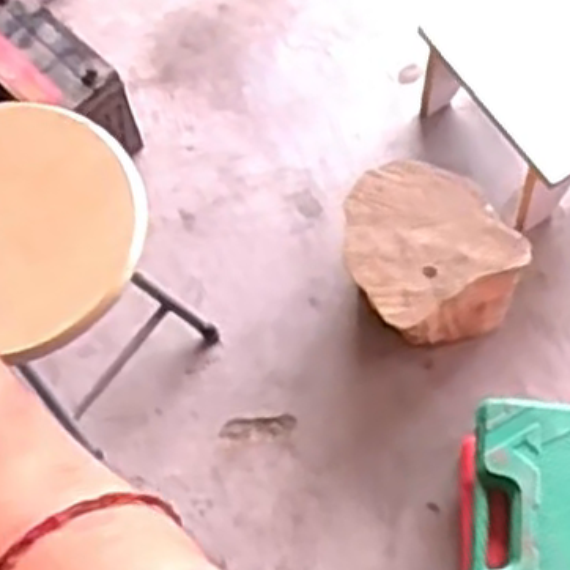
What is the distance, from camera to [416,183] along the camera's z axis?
54.05 inches

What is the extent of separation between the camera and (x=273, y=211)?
1534 mm

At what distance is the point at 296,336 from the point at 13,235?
47.7cm

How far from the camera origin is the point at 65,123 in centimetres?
109.2

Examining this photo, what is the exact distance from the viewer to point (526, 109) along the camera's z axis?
62.78 inches

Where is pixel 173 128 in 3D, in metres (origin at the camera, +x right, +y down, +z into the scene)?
(-0.164, -0.232, 1.597)

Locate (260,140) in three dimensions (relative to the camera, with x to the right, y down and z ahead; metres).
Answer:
(-0.037, -0.218, 1.625)

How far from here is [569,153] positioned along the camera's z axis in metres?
1.630

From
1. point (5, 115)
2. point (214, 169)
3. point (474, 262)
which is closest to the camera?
point (5, 115)

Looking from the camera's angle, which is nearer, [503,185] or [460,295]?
[460,295]

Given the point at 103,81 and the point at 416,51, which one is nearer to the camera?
the point at 103,81

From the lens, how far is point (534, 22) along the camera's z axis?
1679 mm

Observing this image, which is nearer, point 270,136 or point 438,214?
point 438,214

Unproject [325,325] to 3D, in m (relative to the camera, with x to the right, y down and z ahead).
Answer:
(0.055, 0.054, 1.463)

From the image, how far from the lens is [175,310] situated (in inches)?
56.54

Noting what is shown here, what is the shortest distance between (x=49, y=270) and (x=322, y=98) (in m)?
0.652

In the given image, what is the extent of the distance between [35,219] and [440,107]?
0.726 meters

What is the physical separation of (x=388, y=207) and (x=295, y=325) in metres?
0.218

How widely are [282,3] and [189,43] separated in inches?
6.15

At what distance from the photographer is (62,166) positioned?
1085mm

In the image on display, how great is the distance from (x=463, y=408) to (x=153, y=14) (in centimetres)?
76.7

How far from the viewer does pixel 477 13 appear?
5.450 ft

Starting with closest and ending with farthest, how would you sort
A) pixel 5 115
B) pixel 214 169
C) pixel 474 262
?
pixel 5 115, pixel 474 262, pixel 214 169
